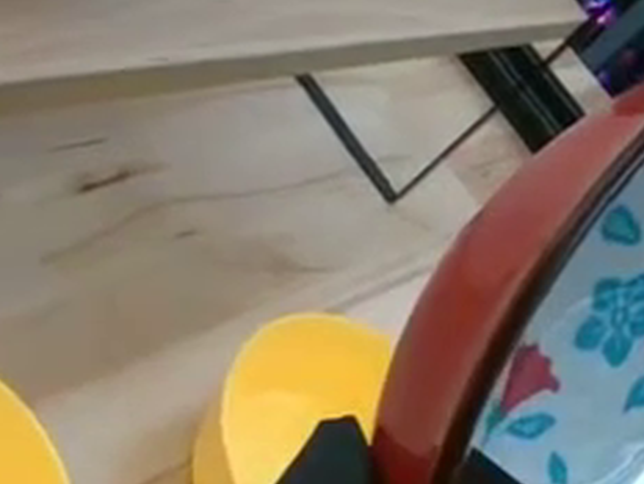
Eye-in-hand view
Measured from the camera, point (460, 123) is 62 cm away.
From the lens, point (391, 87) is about 59 cm away.
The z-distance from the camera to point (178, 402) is 35 cm.
